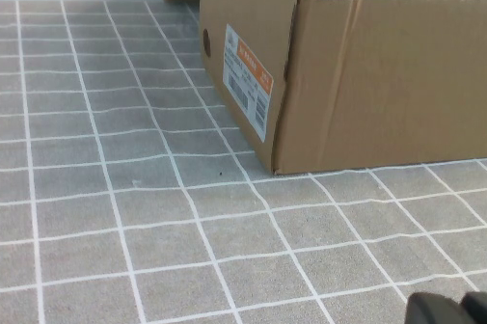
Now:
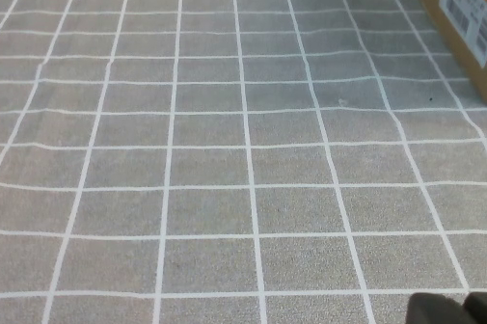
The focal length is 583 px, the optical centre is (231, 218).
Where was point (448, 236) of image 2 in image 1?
[240, 313]
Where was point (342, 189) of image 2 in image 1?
[137, 276]
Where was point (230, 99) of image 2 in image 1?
[17, 188]
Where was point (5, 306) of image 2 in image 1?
out of view
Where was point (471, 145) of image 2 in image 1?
[257, 217]
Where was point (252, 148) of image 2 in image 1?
[40, 241]
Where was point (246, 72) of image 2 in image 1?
[34, 157]
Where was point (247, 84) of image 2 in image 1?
[36, 169]
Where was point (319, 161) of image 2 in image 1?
[113, 248]
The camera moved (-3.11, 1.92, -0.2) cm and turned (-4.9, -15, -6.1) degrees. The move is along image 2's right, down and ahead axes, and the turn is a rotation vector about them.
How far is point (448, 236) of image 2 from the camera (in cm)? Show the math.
Same point in image 1: (240, 313)
Lens distortion: small
Corrected for the turn = (240, 313) rotated by (4.9, 15, 6.1) degrees = (388, 274)
Disparity in x = 388 - 448 = -60 px
Pixels from centre = 388 - 231 = 157 px
Depth = (focal length · move right - pixels from centre · move ahead) / disparity = (583 · (-3.11) - 157 · (-0.2)) / (-60) = (-1813.13 - (-31.4)) / (-60) = -1781.73 / (-60) = 29.7 cm
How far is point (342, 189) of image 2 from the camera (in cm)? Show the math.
Same point in image 1: (137, 276)
Lens distortion: small
Corrected for the turn = (137, 276) rotated by (4.9, 15, 6.1) degrees = (288, 223)
Disparity in x = 288 - 342 = -54 px
Pixels from centre = 288 - 231 = 57 px
Depth = (focal length · move right - pixels from centre · move ahead) / disparity = (583 · (-3.11) - 57 · (-0.2)) / (-54) = (-1813.13 - (-11.4)) / (-54) = -1801.73 / (-54) = 33.4 cm
